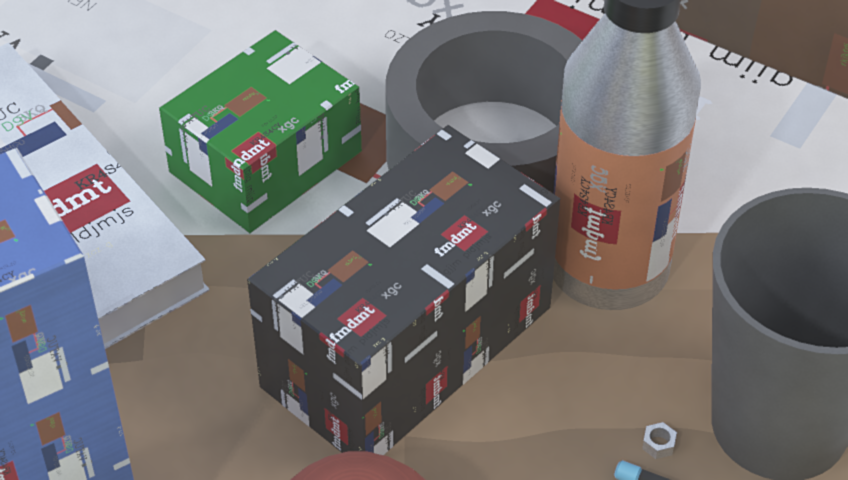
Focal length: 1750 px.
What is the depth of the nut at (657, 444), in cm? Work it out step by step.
Physical size ≈ 1.6 cm
Edges: (655, 458), (662, 422)
Apparent size = √((662 − 655)² + (458 − 422)²) = 37 px
Distance = focal length × physical size / apparent size = 1750 × 1.6 / 37 = 75.7 cm
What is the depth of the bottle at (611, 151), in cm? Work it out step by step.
Physical size ≈ 5.5 cm
Edges: (558, 147), (688, 159)
Apparent size = √((688 − 558)² + (159 − 147)²) = 131 px
Distance = focal length × physical size / apparent size = 1750 × 5.5 / 131 = 73.5 cm
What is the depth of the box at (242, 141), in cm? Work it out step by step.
Physical size ≈ 9.1 cm
Edges: (185, 184), (337, 72)
Apparent size = √((337 − 185)² + (184 − 72)²) = 189 px
Distance = focal length × physical size / apparent size = 1750 × 9.1 / 189 = 84.3 cm
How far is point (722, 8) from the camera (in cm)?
112.1
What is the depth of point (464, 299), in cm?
71.8
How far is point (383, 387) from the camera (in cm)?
70.4
